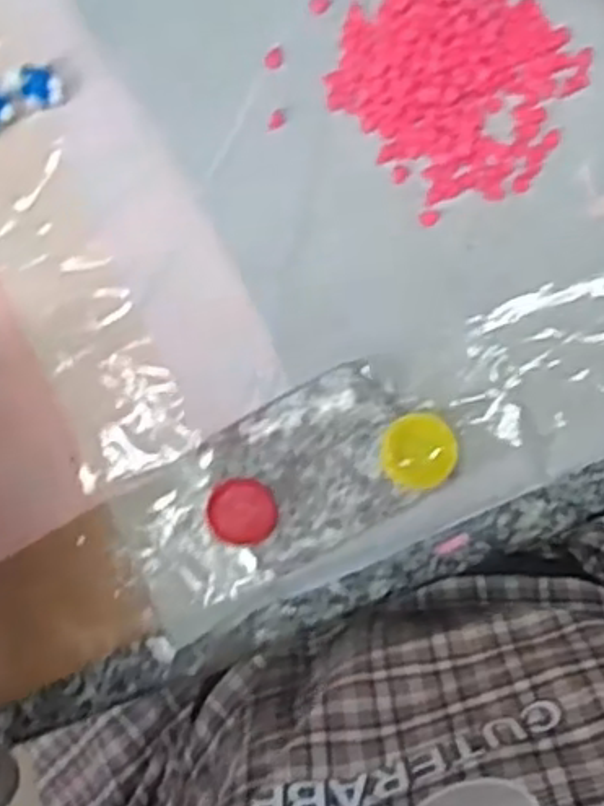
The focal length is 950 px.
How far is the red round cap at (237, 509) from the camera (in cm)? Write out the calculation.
Opposite edges: (205, 513), (279, 513)
Actual size ~ 2.9 cm
Apparent size = 279 - 205 = 74 px
Distance = focal length * actual size / apparent size = 950 * 2.9 / 74 = 37.2 cm
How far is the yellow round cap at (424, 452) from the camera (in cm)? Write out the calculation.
Opposite edges: (420, 411), (420, 493)
Actual size ~ 3.2 cm
Apparent size = 493 - 411 = 82 px
Distance = focal length * actual size / apparent size = 950 * 3.2 / 82 = 37.1 cm
